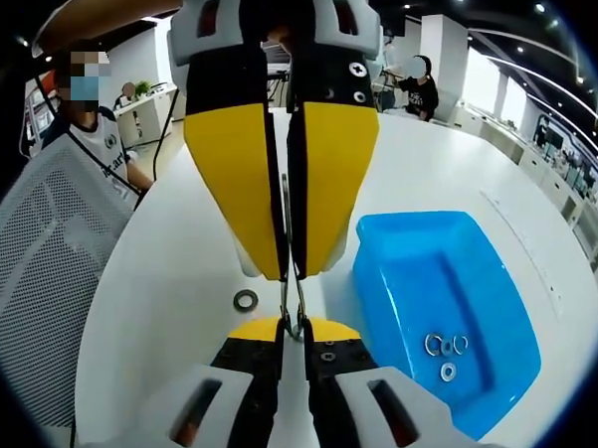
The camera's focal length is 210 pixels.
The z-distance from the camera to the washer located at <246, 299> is 149 mm.
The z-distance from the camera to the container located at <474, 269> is 137 mm.
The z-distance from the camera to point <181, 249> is 181 mm.
